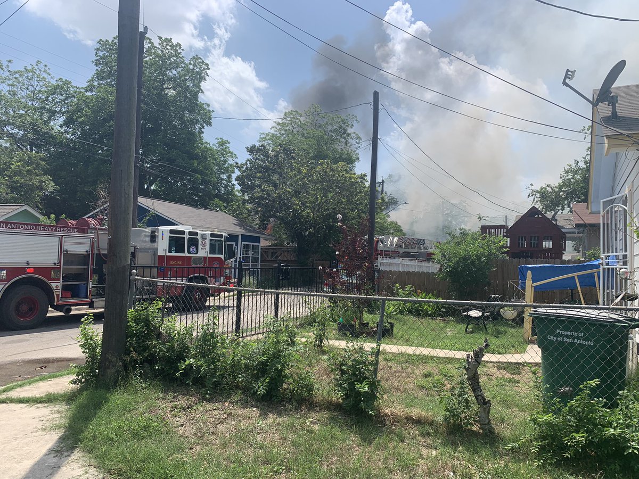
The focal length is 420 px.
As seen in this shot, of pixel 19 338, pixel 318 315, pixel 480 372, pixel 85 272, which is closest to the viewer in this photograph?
pixel 480 372

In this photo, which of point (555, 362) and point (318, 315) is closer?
point (555, 362)

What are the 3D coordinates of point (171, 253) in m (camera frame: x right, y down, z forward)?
(-5.08, 0.47, 14.29)

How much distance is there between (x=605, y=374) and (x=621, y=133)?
4641 mm

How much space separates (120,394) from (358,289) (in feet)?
21.5

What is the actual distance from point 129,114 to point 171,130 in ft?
109

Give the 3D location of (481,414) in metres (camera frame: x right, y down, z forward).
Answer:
(1.47, 1.59, 3.79)

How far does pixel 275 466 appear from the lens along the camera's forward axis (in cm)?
334

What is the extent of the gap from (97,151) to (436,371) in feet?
117

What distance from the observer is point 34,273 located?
10.6 metres

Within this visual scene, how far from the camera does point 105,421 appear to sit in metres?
4.17

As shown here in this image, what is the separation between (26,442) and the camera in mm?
3924

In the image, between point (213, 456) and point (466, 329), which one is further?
point (466, 329)

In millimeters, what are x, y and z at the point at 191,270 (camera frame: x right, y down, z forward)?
(-4347, 1044, 14172)

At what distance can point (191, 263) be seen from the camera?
14.9m

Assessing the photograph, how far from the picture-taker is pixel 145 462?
3432 millimetres

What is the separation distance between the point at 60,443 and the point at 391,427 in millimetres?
3105

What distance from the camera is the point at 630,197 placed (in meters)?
6.91

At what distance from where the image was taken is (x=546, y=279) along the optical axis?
10602 millimetres

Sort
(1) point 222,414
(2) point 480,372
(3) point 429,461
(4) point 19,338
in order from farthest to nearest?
1. (4) point 19,338
2. (2) point 480,372
3. (1) point 222,414
4. (3) point 429,461

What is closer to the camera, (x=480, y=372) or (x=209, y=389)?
(x=209, y=389)

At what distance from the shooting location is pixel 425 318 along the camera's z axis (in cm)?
1165

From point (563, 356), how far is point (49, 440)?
4.83 metres
